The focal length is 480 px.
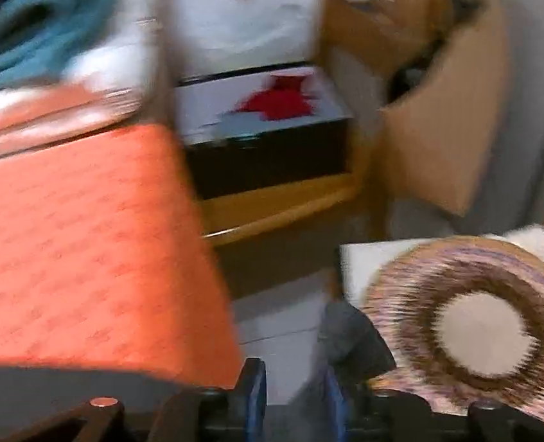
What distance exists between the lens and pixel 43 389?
21.1 cm

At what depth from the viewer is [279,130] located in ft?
2.556

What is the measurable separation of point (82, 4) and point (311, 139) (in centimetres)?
51.8

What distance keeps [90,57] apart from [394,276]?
491 millimetres

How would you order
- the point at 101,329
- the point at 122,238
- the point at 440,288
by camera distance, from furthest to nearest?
the point at 440,288
the point at 122,238
the point at 101,329

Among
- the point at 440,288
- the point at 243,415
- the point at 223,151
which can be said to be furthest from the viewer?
the point at 223,151

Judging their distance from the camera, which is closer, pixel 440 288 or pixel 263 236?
pixel 440 288

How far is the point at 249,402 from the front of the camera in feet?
0.310

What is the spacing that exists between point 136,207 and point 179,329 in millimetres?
100

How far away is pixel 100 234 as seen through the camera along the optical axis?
0.301 m

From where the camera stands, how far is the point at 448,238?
70.3 centimetres

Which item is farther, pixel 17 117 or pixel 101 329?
pixel 17 117

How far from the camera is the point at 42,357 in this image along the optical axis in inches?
9.26

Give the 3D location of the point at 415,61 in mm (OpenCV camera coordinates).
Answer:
(200, -229, 631)

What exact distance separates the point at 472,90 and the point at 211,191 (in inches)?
18.05

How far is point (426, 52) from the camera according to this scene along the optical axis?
63.1 cm

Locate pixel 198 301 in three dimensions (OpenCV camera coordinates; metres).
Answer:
(-0.051, 0.055, 0.325)

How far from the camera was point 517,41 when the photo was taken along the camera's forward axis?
813mm

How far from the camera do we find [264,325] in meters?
1.133

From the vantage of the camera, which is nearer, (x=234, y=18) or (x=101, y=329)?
(x=101, y=329)

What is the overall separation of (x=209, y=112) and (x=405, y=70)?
0.391 m

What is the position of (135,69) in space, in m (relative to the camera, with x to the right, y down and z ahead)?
(-0.116, -0.129, 0.380)

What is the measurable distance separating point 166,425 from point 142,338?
0.573 feet
